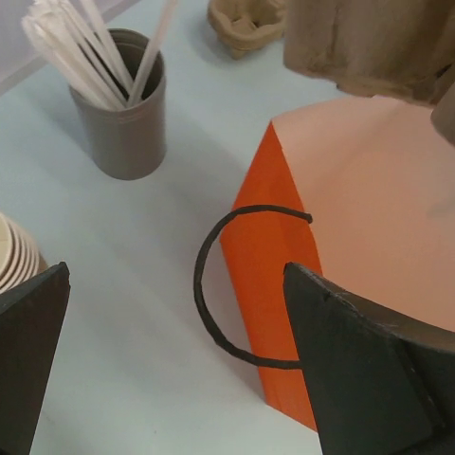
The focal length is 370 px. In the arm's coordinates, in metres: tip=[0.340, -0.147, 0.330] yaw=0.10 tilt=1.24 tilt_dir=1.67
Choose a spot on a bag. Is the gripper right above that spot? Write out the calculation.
Bag: at (357, 194)
Going straight down, the gripper lands at: (176, 338)
Offset right in the picture: about 0.116 m
Offset up in the picture: about 0.067 m
Picture right, in the arm's axes = (cos(yaw), sin(yaw)) = (cos(0.10), sin(0.10)) = (0.995, 0.100)
Picture up, in the arm's axes = (-sin(yaw), cos(yaw)) = (-0.100, 0.995)
Move = offset right * picture right + offset up * picture up = 0.116 * (0.995, 0.100) + 0.067 * (-0.100, 0.995) = (0.109, 0.078) m
New position = tip + move = (0.340, -0.147) + (0.109, 0.078) = (0.449, -0.069) m
Length of the move = sqrt(0.109^2 + 0.078^2) = 0.134 m
Lined up (within 0.02 m)? 0.134 >= 0.02, so no
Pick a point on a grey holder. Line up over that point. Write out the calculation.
Grey holder: at (128, 147)
Going straight down, the gripper lands at: (176, 338)
Offset right in the picture: about -0.055 m
Offset up in the picture: about 0.206 m
Picture right, in the arm's axes = (cos(yaw), sin(yaw)) = (cos(0.10), sin(0.10)) = (0.995, 0.100)
Picture up, in the arm's axes = (-sin(yaw), cos(yaw)) = (-0.100, 0.995)
Move = offset right * picture right + offset up * picture up = -0.055 * (0.995, 0.100) + 0.206 * (-0.100, 0.995) = (-0.075, 0.199) m
New position = tip + move = (0.340, -0.147) + (-0.075, 0.199) = (0.265, 0.052) m
Length of the move = sqrt((-0.075)^2 + 0.199^2) = 0.213 m
Already lined up (within 0.02 m)? 0.213 >= 0.02, so no
